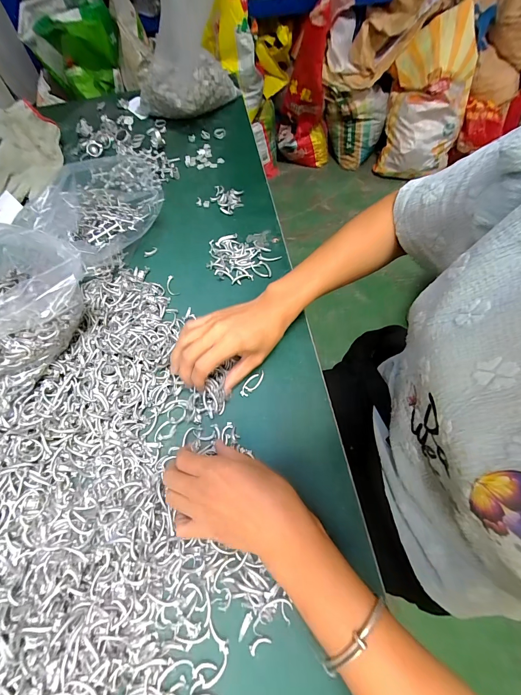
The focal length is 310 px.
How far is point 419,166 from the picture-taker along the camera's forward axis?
1508mm

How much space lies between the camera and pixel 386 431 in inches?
16.20

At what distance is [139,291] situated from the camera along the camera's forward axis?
15.65 inches

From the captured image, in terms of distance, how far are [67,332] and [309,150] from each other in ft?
5.654

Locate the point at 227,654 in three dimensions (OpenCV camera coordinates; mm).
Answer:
(-29, 251, 255)

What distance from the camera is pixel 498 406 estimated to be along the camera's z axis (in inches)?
8.30

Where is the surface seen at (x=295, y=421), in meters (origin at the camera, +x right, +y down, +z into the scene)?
(0.036, 0.081, 0.343)

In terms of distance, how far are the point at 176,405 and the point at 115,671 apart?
21.6 centimetres

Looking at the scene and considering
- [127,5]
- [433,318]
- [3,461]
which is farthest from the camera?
[127,5]

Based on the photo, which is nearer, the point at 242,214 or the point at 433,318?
the point at 433,318

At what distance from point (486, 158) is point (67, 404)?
45.9cm

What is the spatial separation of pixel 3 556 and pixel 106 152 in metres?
0.609

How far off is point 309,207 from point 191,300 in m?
1.331

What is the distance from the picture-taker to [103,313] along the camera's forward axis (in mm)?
373

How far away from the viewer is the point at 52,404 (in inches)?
12.55

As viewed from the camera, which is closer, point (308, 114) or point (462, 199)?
point (462, 199)

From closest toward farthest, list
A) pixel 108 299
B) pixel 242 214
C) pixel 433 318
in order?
1. pixel 433 318
2. pixel 108 299
3. pixel 242 214

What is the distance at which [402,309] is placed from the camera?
1.247m

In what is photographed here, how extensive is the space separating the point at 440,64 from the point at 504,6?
0.850 ft

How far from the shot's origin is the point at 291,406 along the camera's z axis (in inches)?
13.77

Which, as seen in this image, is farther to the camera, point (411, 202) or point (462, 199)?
point (411, 202)

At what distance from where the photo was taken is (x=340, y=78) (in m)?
1.417

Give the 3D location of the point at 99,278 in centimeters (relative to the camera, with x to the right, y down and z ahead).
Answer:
(-22.4, -9.6, 40.5)
